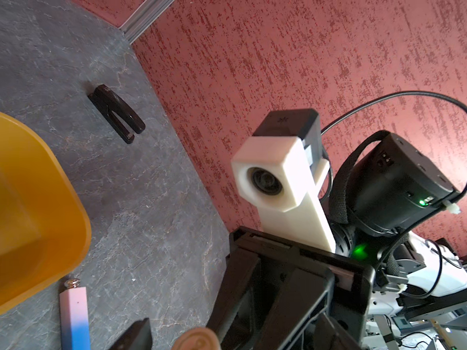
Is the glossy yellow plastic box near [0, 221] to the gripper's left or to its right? Left.
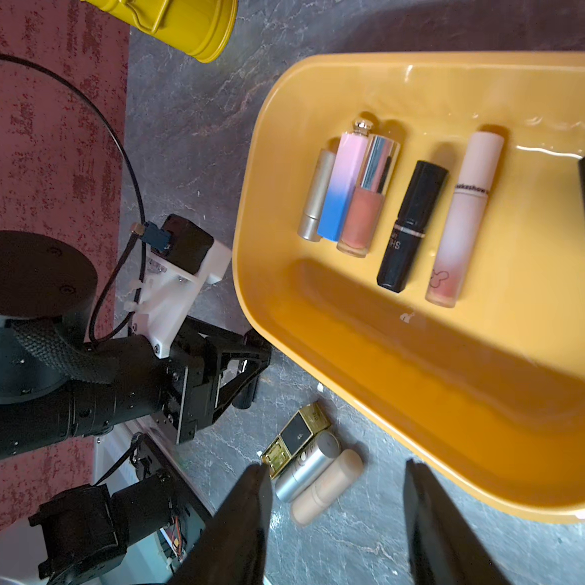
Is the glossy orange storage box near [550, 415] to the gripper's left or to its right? Right.
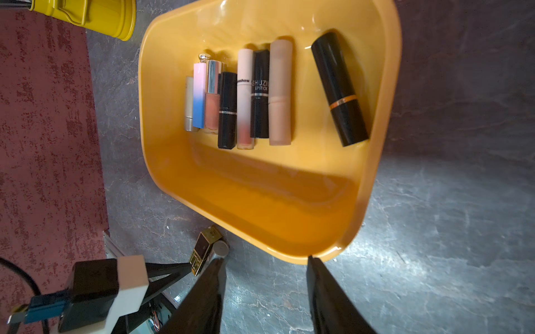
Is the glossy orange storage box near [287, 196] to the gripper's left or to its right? Right.
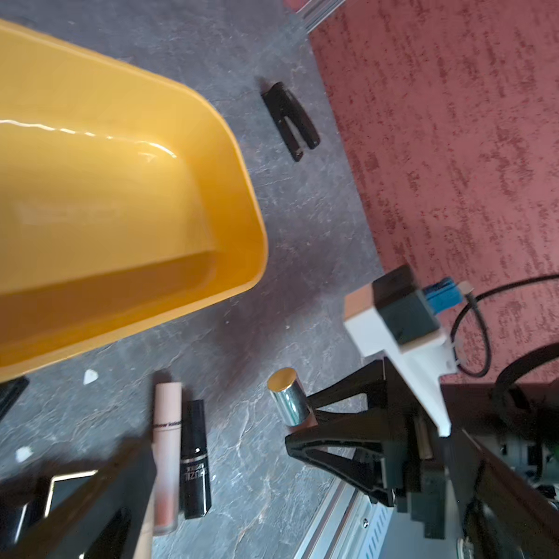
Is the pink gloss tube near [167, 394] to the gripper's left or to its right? Left.
